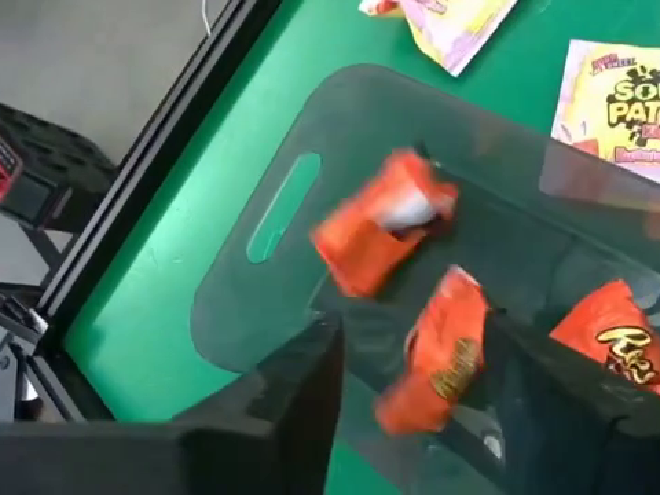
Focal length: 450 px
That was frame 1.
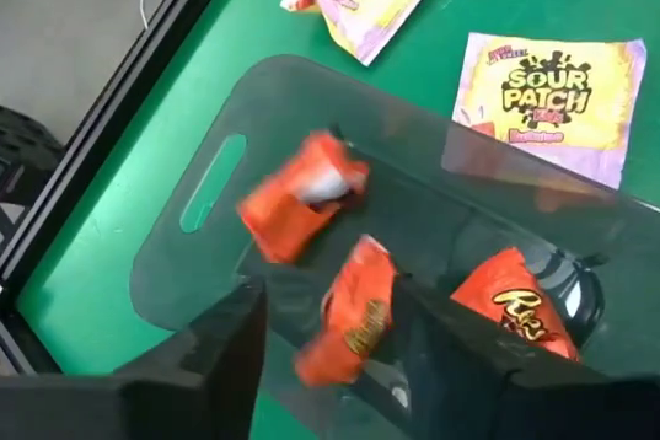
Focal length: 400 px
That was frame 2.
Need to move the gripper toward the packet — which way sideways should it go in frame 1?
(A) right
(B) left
(A) right
